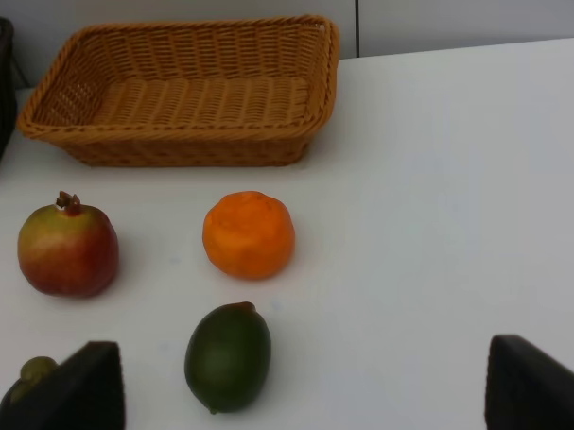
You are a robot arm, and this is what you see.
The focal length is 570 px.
Along the camera's viewing axis, the pomegranate at (68, 249) is 42.3 cm out.
The spot at pixel (331, 349) is at a depth of 41.6 cm.
The segment joining the pomegranate at (68, 249) and the light tan basket at (175, 148) has a length of 15.2 cm.
The distance from the camera to the light tan basket at (175, 148) exceeds that to the spot at pixel (220, 352) by 17.1 cm.
In this image, the depth of the mangosteen at (26, 375) is roughly 36.2 cm.
The distance from the camera to the spot at pixel (47, 168) is 59.4 cm.
Of the spot at pixel (324, 168) and the spot at pixel (453, 386), the camera is closer to the spot at pixel (453, 386).
